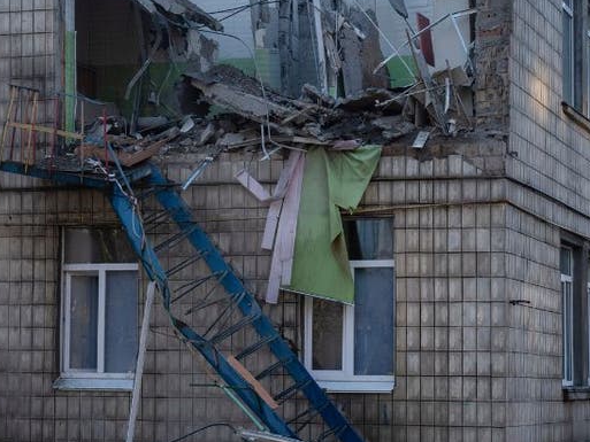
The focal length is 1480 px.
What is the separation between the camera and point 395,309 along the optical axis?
1391cm

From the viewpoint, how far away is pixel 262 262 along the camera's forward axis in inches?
556

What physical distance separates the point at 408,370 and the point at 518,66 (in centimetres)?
325

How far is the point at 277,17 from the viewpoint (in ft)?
62.6

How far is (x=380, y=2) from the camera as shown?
19408mm

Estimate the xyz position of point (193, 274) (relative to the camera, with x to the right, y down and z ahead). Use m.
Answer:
(-0.98, 0.52, 14.30)

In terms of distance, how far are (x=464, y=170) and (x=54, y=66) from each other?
13.8ft

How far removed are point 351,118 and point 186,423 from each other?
11.0 feet

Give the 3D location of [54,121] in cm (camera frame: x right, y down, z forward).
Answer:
(-236, -98, 1443)

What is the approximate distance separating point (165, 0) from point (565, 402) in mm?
6179

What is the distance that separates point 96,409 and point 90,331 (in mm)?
817

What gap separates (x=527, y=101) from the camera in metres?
15.0

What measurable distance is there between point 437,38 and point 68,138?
162 inches

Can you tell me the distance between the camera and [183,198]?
14.3 m

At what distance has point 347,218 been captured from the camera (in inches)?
558

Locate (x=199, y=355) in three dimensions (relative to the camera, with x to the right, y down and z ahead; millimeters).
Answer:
(-902, 1269, 14010)

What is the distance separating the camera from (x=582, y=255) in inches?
695

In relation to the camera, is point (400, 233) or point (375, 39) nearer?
point (400, 233)

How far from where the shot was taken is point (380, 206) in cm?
1391

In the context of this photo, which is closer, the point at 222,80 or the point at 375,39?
the point at 222,80
